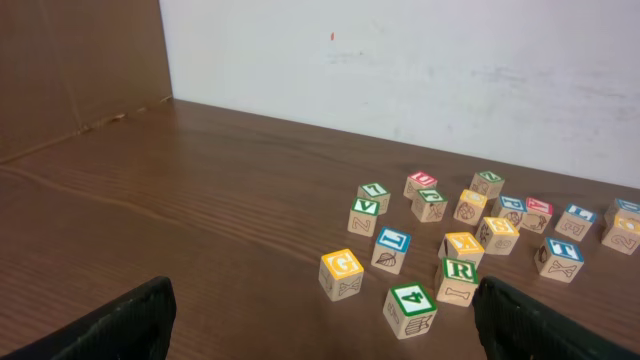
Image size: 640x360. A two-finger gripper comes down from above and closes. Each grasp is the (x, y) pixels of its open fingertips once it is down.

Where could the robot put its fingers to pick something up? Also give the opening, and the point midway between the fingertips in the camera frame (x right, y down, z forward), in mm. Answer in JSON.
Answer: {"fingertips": [[553, 212], [592, 247]], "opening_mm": 68, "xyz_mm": [316, 61, 407]}

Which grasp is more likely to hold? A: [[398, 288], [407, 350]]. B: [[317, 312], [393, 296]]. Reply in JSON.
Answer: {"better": "A", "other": "finger_hits_object"}

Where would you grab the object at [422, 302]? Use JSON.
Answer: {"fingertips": [[389, 285], [430, 353]]}

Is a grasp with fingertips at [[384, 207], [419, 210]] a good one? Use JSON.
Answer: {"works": false, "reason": "finger_hits_object"}

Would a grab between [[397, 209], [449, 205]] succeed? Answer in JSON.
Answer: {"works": true}

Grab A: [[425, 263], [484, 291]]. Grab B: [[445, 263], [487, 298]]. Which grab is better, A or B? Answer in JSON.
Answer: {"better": "A", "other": "blocked"}

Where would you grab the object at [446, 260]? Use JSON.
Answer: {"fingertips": [[424, 281], [480, 292]]}

